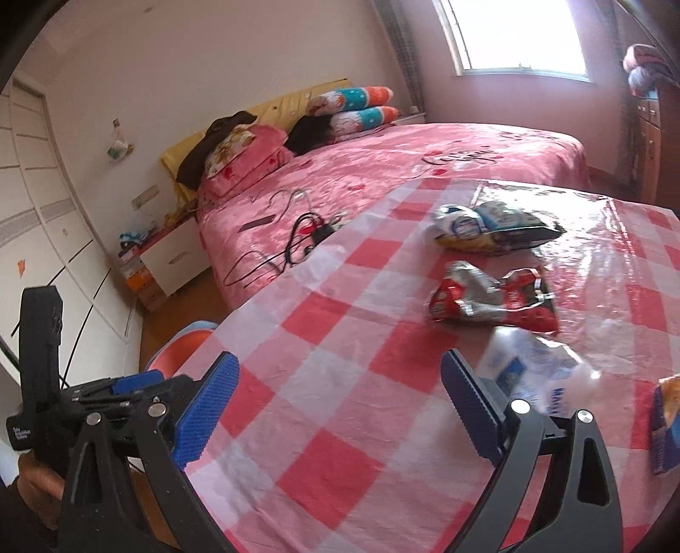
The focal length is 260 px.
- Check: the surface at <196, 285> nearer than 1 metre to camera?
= nope
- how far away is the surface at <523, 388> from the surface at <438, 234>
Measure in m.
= 0.22
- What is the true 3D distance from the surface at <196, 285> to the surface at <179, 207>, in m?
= 0.64
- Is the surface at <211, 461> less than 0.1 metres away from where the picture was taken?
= nope
